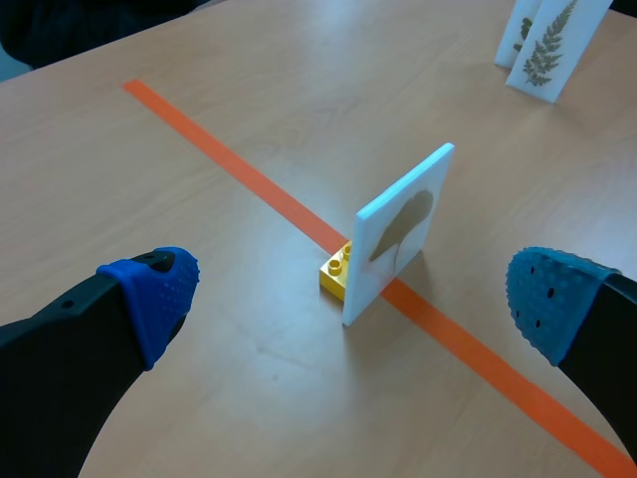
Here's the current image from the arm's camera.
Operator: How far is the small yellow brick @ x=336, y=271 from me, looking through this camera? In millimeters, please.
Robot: 265 millimeters
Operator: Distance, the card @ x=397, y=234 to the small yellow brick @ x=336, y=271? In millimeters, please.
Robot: 52 millimeters
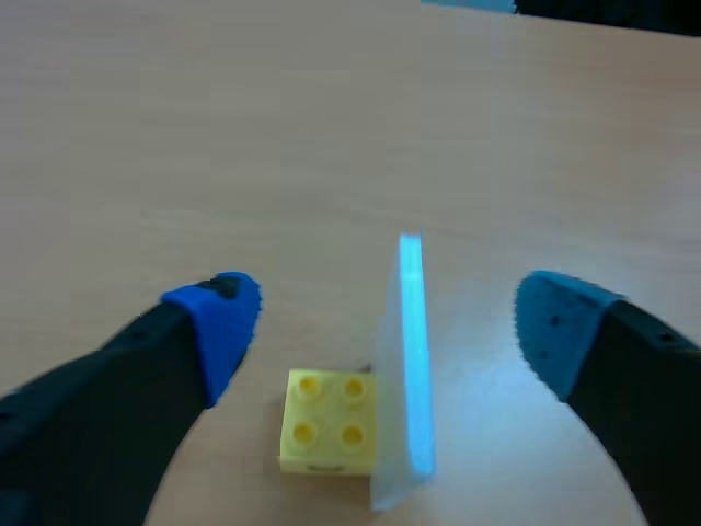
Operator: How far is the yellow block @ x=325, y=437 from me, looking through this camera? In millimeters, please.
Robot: 157 millimeters
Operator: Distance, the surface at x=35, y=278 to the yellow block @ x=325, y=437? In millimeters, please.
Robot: 156 millimeters
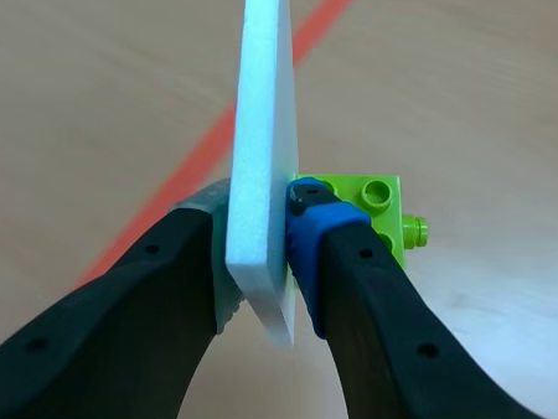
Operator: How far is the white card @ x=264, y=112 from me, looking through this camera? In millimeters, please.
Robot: 91 millimeters
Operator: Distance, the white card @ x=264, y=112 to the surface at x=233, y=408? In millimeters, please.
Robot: 195 millimeters
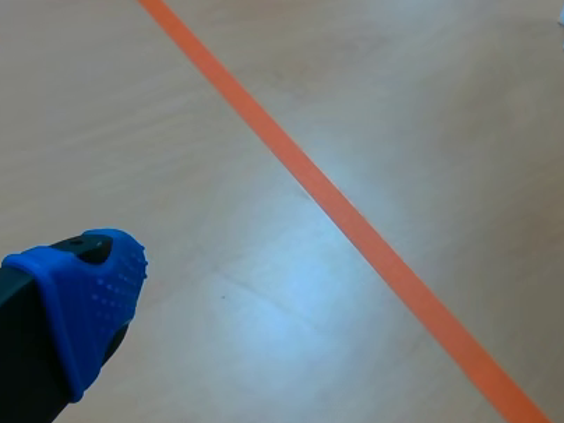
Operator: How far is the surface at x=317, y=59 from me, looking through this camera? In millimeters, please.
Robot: 470 millimeters
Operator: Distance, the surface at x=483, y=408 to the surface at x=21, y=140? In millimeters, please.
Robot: 360 millimeters
